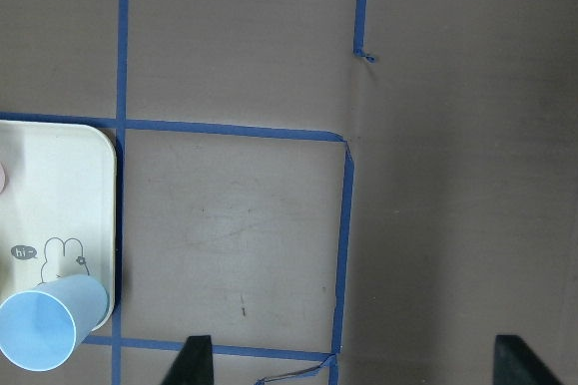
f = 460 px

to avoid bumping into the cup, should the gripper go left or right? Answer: Right
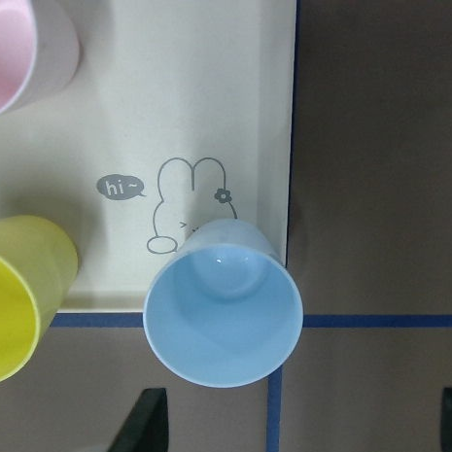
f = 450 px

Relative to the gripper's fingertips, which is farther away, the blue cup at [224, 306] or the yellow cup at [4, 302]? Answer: The yellow cup
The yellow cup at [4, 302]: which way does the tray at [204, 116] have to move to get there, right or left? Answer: Left
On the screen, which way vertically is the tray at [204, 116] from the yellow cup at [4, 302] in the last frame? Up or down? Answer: Up
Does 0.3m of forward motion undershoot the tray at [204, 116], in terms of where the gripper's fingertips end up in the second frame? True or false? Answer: False
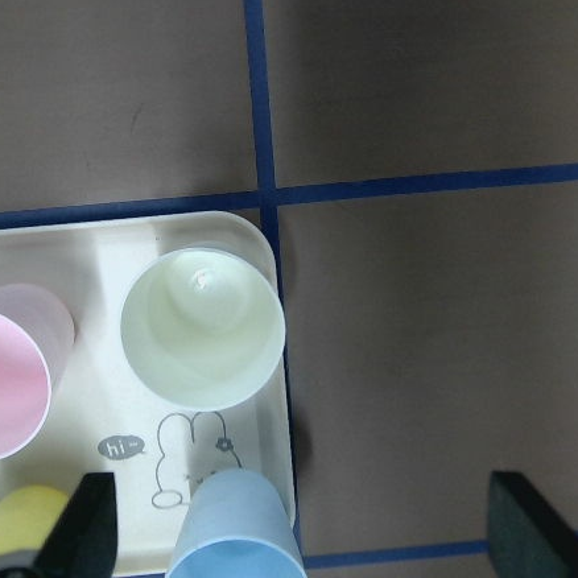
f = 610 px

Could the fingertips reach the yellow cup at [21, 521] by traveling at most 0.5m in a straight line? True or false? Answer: True
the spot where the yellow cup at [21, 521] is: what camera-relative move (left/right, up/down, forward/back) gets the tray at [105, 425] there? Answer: 0.035m left, 0.041m down and 0.042m back
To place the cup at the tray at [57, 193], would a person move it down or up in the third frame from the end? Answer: Up
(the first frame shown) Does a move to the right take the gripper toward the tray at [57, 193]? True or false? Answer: False
